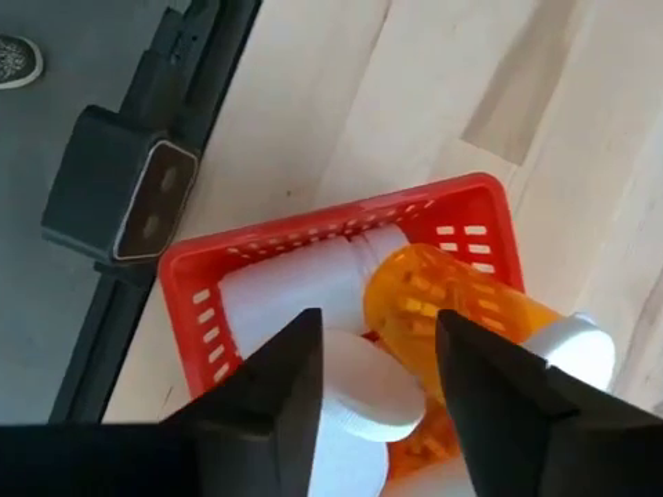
Whether the basket near (450,214) is to the gripper's right. Return JSON.
Answer: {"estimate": true}
Give the along-axis distance from the fingertip plane to the basket near (450,214). (Unit: cm) Return JSON.
Answer: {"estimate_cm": 6.0}
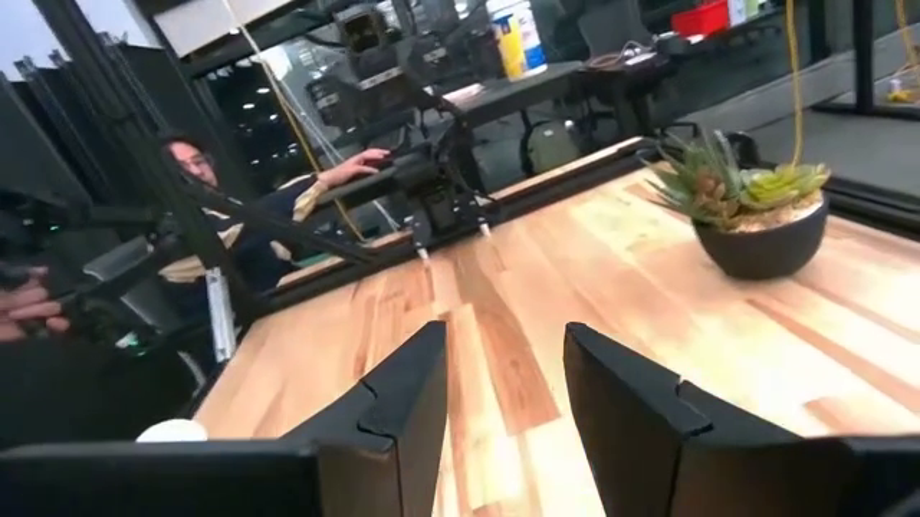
Whether the small green plant near (707,188) is to the gripper's right. Return JSON.
Answer: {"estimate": true}
Give the along-axis distance from the fingertip plane to the small green plant near (707,188). (Unit: cm) Return JSON.
Answer: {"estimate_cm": 29.1}
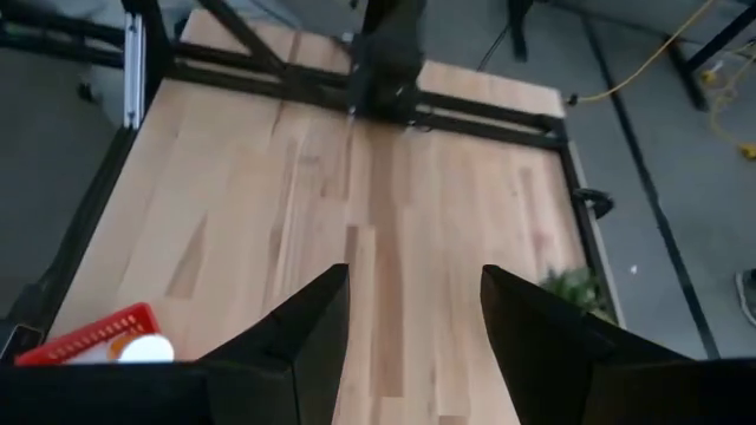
Whether the basket near (132,320) is to the gripper's right. Return JSON.
Answer: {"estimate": false}
Give the along-axis distance from the fingertip plane to the basket near (132,320). (Unit: cm) Return JSON.
Answer: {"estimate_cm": 24.2}
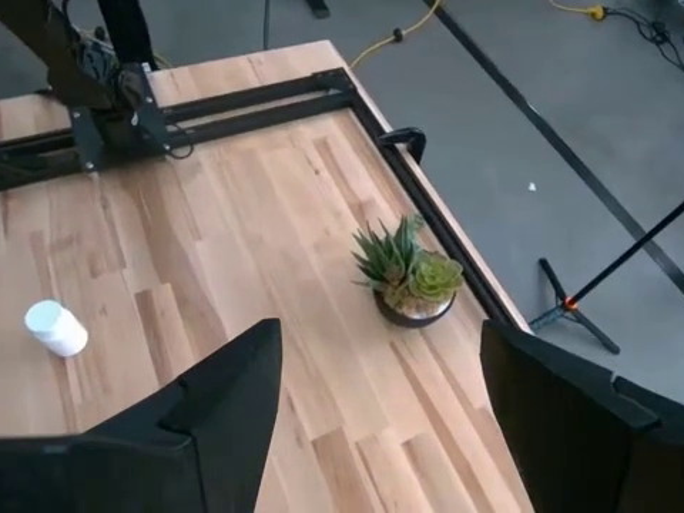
Whether the small green plant near (413,275) is to the gripper's right. Return JSON.
Answer: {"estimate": true}
Give the along-axis distance from the fingertip plane to the small green plant near (413,275). (Unit: cm) Return JSON.
Answer: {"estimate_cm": 40.3}
